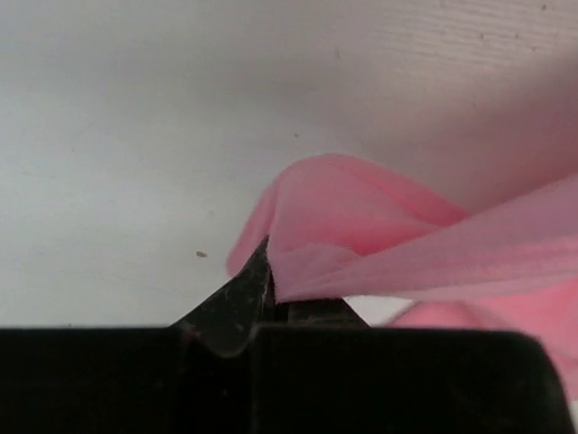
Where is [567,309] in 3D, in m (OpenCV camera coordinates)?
(0.168, 0.056, 0.286)

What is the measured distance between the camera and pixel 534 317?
0.29m

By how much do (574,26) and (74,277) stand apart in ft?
1.15

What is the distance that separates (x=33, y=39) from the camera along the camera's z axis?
29.9 centimetres

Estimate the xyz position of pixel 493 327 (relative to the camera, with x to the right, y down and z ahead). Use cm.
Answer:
(12.8, 6.9, 29.9)

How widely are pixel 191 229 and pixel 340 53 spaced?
0.479ft

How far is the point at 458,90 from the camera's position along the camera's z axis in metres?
0.27

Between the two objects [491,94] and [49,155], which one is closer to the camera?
[491,94]

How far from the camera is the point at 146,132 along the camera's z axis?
30.5 cm

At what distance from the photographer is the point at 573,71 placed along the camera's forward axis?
10.03 inches

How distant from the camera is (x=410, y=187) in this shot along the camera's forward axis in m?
0.29

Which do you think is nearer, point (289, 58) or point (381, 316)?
point (289, 58)

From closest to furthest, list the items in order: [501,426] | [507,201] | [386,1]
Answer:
[501,426], [386,1], [507,201]

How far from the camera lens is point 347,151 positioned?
0.29 m

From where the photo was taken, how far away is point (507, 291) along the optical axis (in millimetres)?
284

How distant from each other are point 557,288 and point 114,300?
0.29 meters

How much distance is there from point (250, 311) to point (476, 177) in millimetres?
227

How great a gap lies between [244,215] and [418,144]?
117 millimetres

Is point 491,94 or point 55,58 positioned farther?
point 55,58

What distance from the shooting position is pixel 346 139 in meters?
0.29

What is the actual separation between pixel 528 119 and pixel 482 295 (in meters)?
0.11

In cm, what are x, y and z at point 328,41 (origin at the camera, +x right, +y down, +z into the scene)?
(2.3, -10.1, 27.1)

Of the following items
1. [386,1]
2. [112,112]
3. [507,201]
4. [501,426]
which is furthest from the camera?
[112,112]
